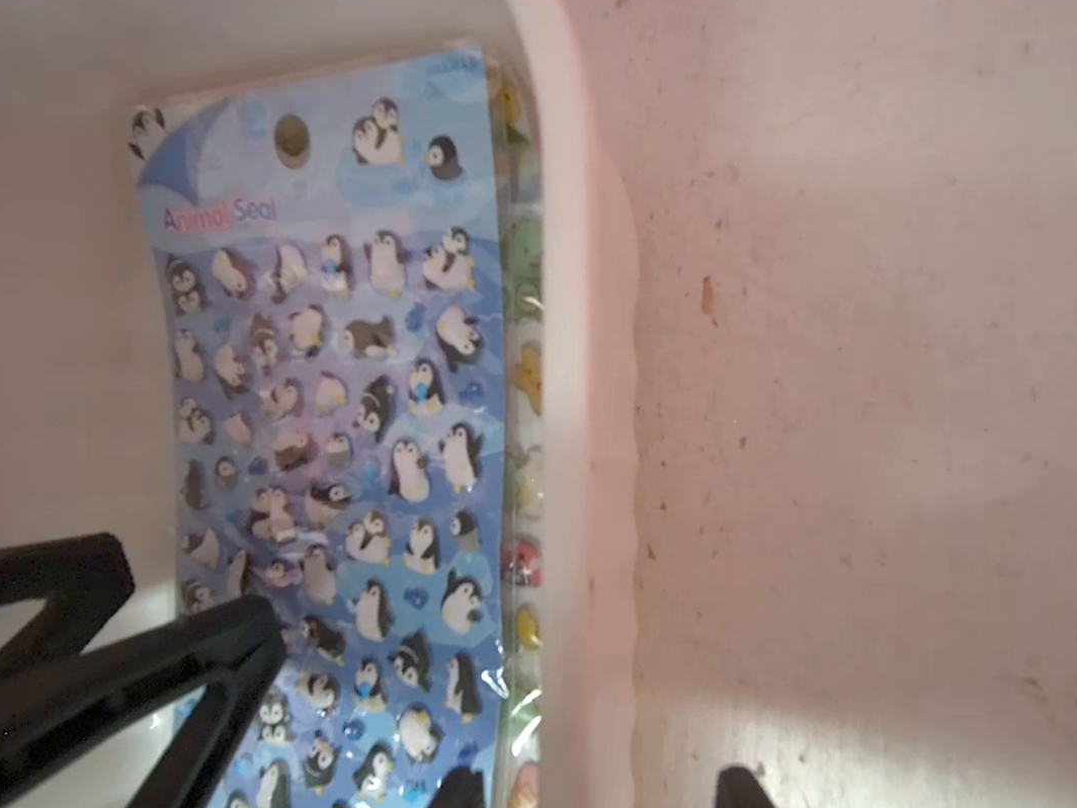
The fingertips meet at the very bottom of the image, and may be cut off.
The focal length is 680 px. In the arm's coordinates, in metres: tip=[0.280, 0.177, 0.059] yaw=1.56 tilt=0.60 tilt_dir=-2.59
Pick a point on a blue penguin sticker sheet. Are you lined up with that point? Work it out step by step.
Blue penguin sticker sheet: pixel (320, 188)
Going straight down, the gripper lands at: (601, 807)
Error right in the picture ≈ -0.078 m
Error up in the picture ≈ 0.100 m
Picture right, in the arm's axes = (cos(yaw), sin(yaw)) = (cos(1.56), sin(1.56)) = (0.011, 1.000)
Picture up, in the arm's axes = (-sin(yaw), cos(yaw)) = (-1.000, 0.011)
Move = error right × picture right + error up × picture up = -0.078 × (0.011, 1.000) + 0.100 × (-1.000, 0.011) = (-0.101, -0.077) m
Target = tip + move = (0.280, 0.177) + (-0.101, -0.077) = (0.179, 0.100) m
Length of the move = √((-0.101)² + (-0.077)²) = 0.127 m
Lined up (within 0.02 m)? 0.127 ≥ 0.02, so no
